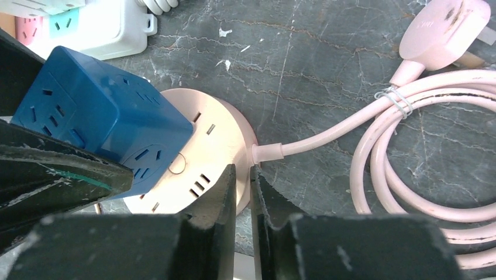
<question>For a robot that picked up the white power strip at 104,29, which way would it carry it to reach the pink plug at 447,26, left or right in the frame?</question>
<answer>right</answer>
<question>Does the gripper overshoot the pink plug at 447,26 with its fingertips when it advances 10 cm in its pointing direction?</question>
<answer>Yes.</answer>
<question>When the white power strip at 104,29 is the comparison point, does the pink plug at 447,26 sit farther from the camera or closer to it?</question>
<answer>closer</answer>
